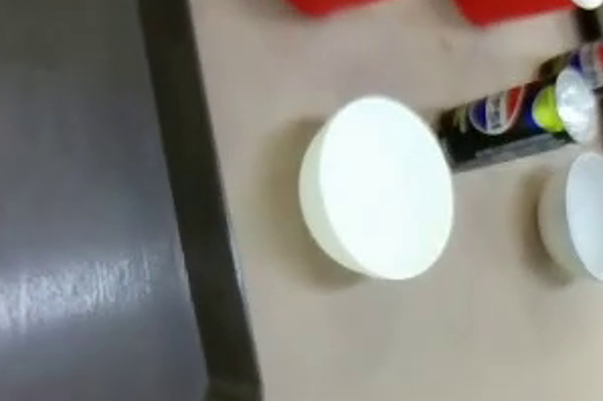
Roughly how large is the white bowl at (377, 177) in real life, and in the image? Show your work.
True span ~ 11.1 cm
Edges: (376, 98), (376, 276)
Span in pixels = 276 - 98 = 178 px
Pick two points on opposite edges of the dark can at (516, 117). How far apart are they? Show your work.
True span ~ 5.0 cm
Edges: (506, 89), (529, 154)
Span in pixels = sqrt((529 - 506)**2 + (154 - 89)**2) = 69 px
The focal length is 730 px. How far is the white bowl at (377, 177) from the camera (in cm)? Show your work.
Depth = focal length * true span / span in pixels = 730 * 11.1 / 178 = 45.5 cm
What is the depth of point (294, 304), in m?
0.448
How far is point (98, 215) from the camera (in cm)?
36.8
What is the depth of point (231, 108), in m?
0.435
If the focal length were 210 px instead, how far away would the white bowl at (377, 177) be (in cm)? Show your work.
Depth = focal length * true span / span in pixels = 210 * 11.1 / 178 = 13.1 cm
